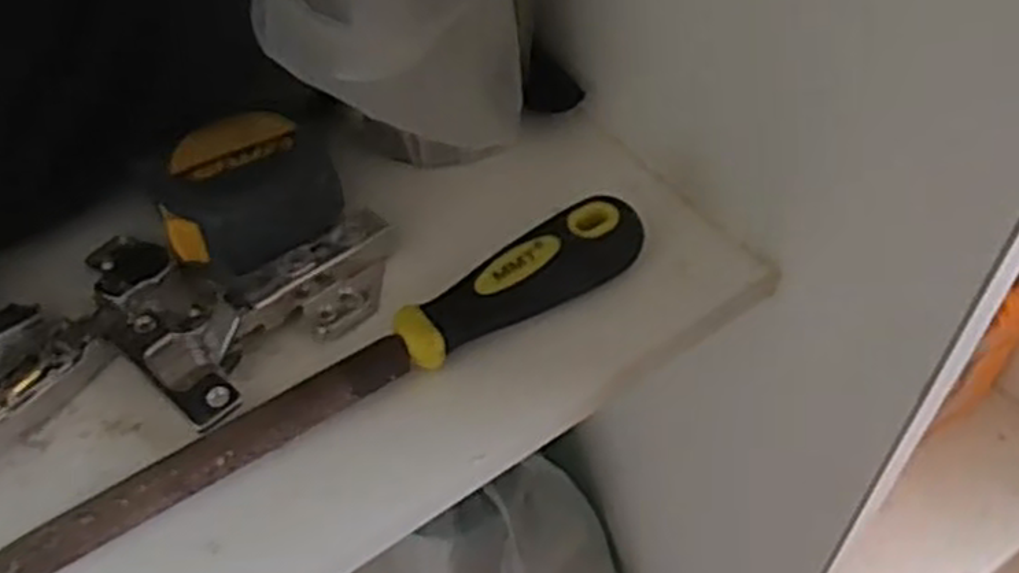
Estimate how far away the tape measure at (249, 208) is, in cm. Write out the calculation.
Endpoints: (163, 230), (331, 156)
True span ≈ 7.4 cm
Span in the image = √((331 - 163)² + (230 - 156)²) = 184 px
Focal length ≈ 990 px
Depth = focal length × true span / span in the image = 990 × 7.4 / 184 = 39.8 cm
